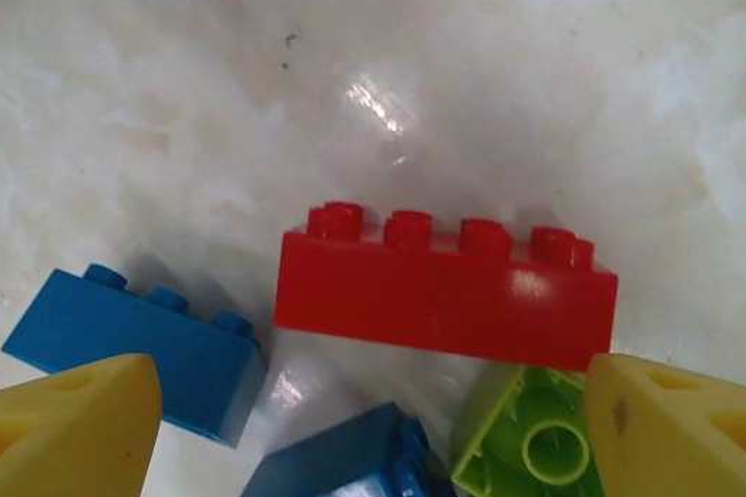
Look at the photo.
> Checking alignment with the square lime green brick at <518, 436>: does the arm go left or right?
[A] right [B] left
A
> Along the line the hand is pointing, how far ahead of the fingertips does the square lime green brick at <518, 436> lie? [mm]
12 millimeters
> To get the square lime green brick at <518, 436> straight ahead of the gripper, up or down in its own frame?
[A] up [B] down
B
